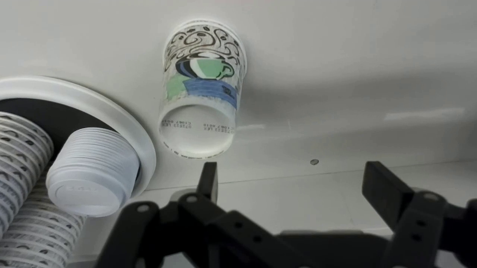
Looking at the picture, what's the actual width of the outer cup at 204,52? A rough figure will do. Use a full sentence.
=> The real width of the outer cup at 204,52 is roughly 6 centimeters.
